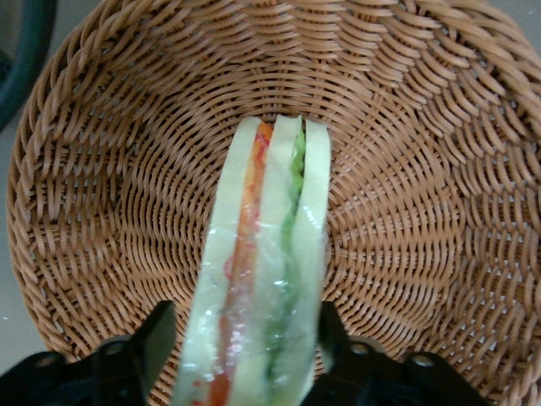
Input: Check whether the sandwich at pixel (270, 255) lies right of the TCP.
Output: yes
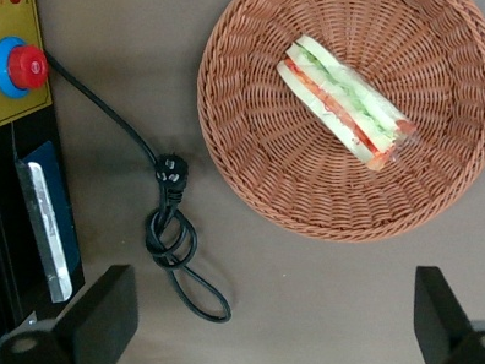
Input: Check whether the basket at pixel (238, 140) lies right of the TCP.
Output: no
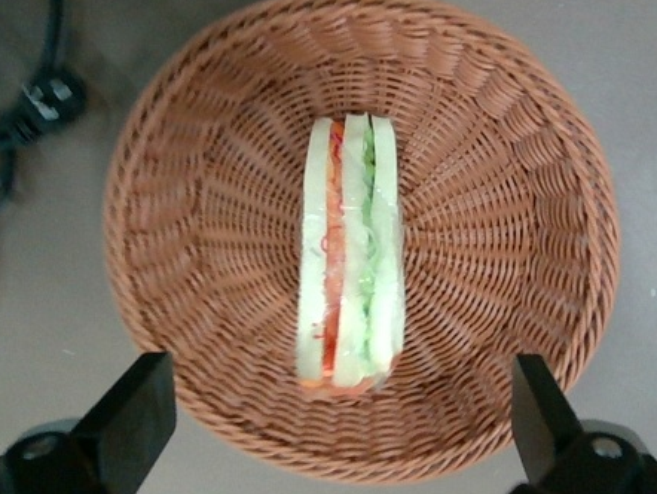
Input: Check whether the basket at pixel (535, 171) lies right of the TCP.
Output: yes
